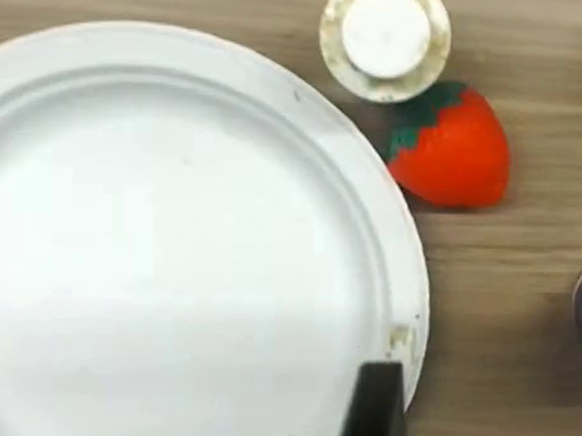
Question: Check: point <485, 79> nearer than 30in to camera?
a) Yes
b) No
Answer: a

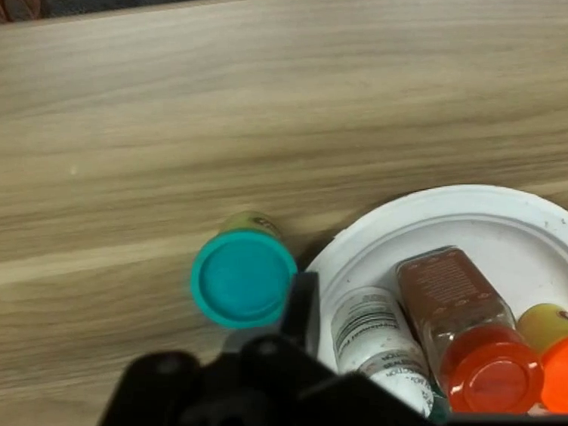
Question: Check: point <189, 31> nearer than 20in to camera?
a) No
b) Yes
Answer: b

